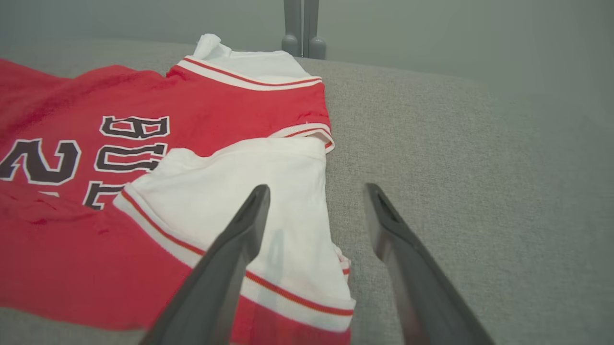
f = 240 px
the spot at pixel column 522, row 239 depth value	7 in.
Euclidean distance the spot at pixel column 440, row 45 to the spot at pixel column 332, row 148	19 in.
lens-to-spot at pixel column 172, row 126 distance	8 in.
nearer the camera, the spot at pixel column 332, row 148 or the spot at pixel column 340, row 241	The spot at pixel column 340, row 241.
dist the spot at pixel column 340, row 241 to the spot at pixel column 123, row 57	14 in.
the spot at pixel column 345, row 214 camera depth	7 in.
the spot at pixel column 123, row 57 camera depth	11 in.
